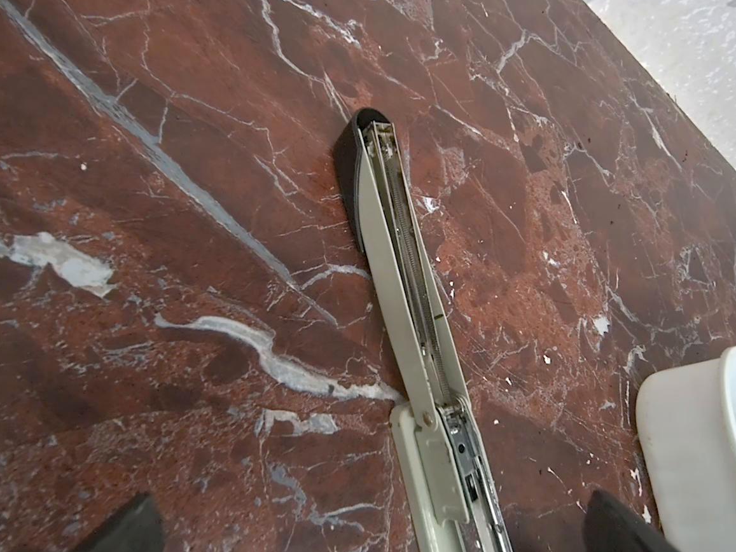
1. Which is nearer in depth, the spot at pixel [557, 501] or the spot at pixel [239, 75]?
spot at pixel [239, 75]
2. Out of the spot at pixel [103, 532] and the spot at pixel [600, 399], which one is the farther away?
spot at pixel [600, 399]
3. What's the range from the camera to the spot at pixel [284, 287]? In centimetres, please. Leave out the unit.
19.5
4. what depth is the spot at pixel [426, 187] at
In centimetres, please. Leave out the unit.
26.3
